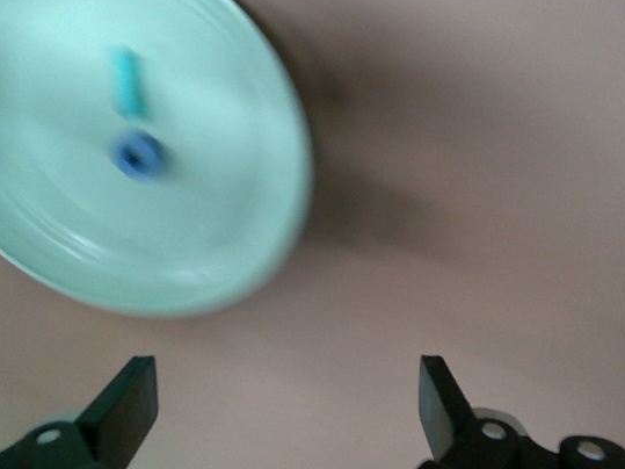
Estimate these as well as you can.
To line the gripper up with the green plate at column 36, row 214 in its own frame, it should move 15 cm to the left and 4 cm up.
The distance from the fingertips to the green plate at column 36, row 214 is 18 cm.
